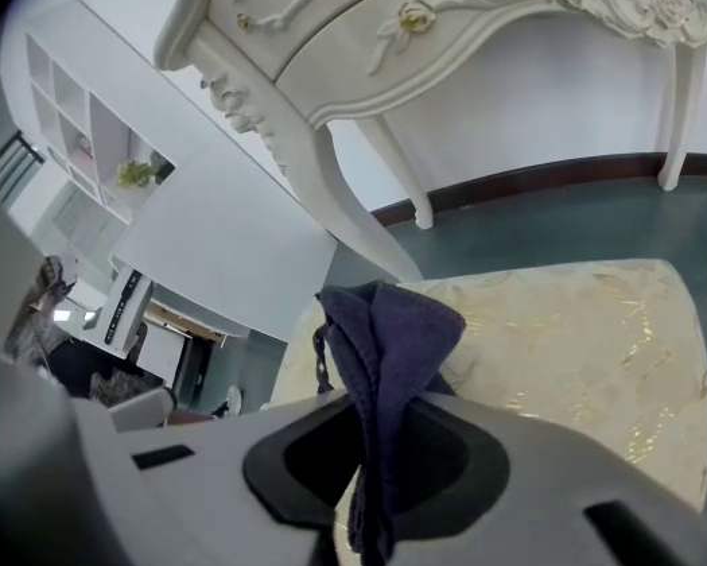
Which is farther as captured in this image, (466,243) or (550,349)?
(466,243)

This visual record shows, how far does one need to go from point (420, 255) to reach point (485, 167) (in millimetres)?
386

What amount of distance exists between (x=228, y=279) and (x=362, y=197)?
608 millimetres

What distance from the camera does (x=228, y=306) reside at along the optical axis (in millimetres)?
645

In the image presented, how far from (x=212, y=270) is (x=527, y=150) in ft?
3.578

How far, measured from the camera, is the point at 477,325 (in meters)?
0.103

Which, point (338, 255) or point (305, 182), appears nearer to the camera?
point (305, 182)

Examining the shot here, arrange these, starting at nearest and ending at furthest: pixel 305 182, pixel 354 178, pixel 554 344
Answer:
pixel 554 344, pixel 305 182, pixel 354 178

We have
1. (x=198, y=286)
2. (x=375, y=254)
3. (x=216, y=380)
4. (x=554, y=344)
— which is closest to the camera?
(x=554, y=344)

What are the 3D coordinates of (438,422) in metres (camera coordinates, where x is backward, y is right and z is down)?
(-0.061, 0.030, 0.052)

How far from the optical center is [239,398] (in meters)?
0.985

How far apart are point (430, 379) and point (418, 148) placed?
2.326 ft

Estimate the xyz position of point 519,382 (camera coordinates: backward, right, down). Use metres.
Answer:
(-0.074, 0.080, 0.049)

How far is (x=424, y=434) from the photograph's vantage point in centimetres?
6.7

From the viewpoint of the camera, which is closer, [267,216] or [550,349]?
[550,349]

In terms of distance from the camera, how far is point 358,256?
92.9 cm

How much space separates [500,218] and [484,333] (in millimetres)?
683

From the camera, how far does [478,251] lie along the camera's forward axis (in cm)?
57.5

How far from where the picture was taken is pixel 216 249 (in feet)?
2.076

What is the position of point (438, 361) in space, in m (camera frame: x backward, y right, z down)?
(-0.084, 0.038, 0.036)

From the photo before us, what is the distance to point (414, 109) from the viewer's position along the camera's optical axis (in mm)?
467

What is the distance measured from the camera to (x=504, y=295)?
0.330 feet

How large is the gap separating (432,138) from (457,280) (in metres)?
0.624
